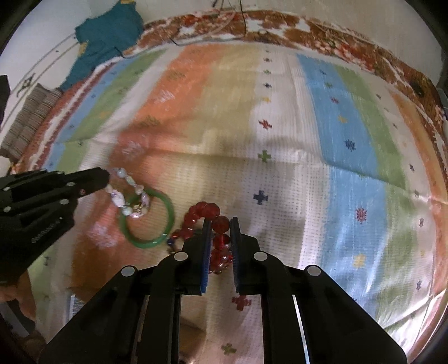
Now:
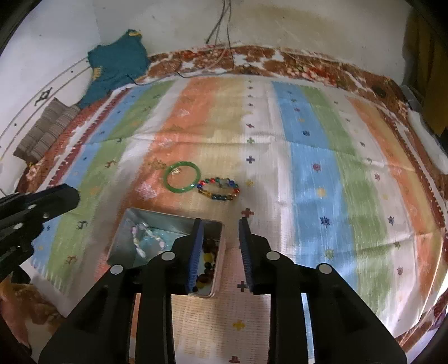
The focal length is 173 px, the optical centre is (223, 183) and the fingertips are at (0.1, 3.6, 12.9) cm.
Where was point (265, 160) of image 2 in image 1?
[286, 200]
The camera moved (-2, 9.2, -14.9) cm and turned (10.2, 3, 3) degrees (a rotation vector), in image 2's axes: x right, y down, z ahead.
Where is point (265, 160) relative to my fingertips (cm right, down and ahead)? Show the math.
In image 1: (286, 200)
Lens distortion: small
Corrected for the turn = (286, 200) rotated by (-10.2, -3, -3) degrees = (279, 228)
Parallax in y = 228 - 160 = 68 px
Pixels from centre = 228 - 183 = 45 px
Depth = (focal length * move down - pixels from centre * move ahead) / parallax = (173 * 9.2 - 45 * (-14.9)) / 68 = (1591.6 - (-670.5)) / 68 = 2262.1 / 68 = 33.3 cm
Right of the camera ≈ 8.3 cm
Down from the camera ≈ -4.5 cm
Offset = (right, down, depth) - fingertips = (8.3, -4.5, 33.3) - (0.1, 3.6, 12.9) = (8.2, -8.1, 20.4) cm
Is that point where the fingertips would close? no
